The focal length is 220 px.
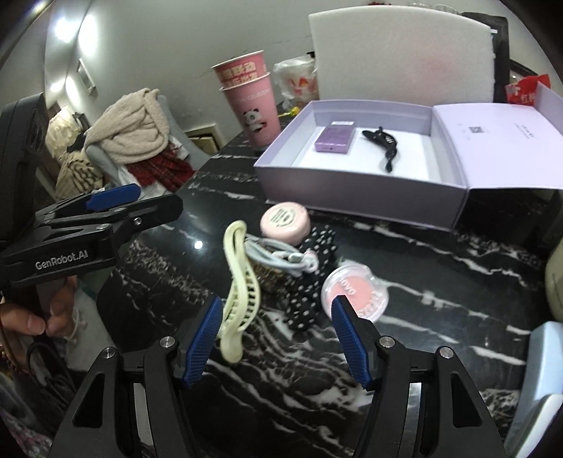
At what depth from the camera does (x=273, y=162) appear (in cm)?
26.1

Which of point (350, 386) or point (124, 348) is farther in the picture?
point (124, 348)

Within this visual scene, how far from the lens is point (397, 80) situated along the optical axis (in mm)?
251

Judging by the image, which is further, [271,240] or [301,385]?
[271,240]

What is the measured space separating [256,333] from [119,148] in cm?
87.4

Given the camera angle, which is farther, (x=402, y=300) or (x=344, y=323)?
(x=402, y=300)

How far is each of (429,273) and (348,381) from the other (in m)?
0.115

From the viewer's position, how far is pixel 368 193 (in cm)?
19.0

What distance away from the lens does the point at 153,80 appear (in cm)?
77.0

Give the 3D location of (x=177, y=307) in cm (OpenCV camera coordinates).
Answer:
(-11.0, 7.3, 21.1)

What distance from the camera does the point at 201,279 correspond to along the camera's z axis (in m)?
0.226

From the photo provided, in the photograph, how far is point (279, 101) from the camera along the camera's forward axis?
63.6cm

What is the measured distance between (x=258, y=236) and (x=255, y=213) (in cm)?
3.9

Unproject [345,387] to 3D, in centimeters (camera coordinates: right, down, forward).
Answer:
(5.0, 10.7, 12.7)

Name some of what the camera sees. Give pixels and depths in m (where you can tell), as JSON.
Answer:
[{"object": "black hair clip", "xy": [384, 144], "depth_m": 0.263}, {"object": "purple carton", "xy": [335, 140], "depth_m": 0.291}, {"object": "polka-dot scrunchie", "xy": [310, 278], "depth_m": 0.166}, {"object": "coiled cable", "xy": [278, 255]}, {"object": "cream hair clip", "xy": [239, 292], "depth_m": 0.147}, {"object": "clear pink compact", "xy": [354, 291]}]

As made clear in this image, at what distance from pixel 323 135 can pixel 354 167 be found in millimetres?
88

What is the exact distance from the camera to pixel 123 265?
0.289 meters

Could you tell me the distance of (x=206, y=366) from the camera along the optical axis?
0.535 feet
